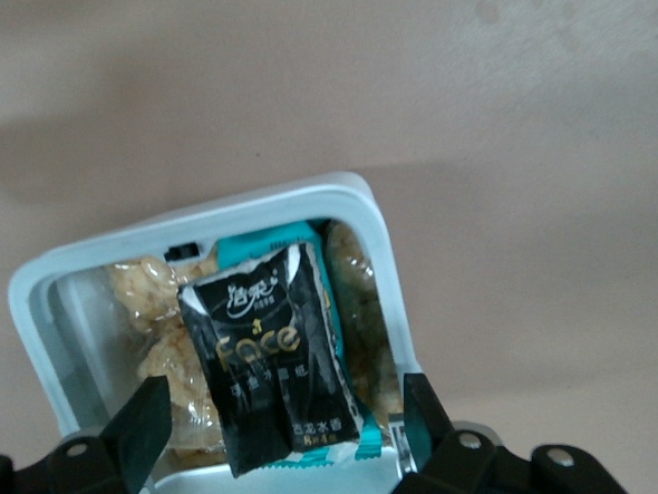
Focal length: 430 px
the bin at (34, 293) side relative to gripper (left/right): left
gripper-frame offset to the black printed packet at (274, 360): left 0.4 centimeters, up 1.4 centimeters, back 0.9 centimeters
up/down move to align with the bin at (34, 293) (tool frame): up 3.2 centimeters
